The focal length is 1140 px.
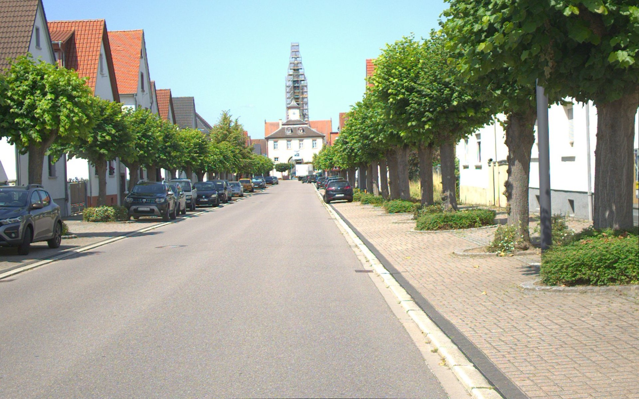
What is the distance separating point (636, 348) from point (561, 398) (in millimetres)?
2033

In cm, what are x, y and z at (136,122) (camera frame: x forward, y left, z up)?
(4395, 696, 281)

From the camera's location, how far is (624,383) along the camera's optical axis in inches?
316

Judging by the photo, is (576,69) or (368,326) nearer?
(368,326)

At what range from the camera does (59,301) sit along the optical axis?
14.7m

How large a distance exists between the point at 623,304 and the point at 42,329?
20.0ft

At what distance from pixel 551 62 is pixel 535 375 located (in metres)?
6.18

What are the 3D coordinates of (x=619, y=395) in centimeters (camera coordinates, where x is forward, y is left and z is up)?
(759, -201, -133)

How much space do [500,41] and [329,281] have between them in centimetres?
525

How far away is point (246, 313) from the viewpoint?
12.7m

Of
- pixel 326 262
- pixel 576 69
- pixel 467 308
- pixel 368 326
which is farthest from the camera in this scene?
pixel 326 262

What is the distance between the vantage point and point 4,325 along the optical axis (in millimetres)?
12288

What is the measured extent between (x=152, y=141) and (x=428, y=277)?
1371 inches

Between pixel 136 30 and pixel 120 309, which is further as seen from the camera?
pixel 136 30

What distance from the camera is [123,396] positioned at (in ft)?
26.3

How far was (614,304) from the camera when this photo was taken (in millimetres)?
12133

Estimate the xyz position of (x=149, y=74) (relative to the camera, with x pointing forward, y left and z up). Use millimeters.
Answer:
(77737, 11422, 8179)

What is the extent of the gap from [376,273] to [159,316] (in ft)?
20.2

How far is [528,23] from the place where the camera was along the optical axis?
13.9 m

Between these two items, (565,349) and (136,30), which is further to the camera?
(136,30)

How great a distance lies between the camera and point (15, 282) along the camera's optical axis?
18.0m

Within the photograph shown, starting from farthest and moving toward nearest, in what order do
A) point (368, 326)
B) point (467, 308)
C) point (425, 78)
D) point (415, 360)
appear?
point (425, 78) > point (467, 308) > point (368, 326) > point (415, 360)

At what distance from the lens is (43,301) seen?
14725 mm
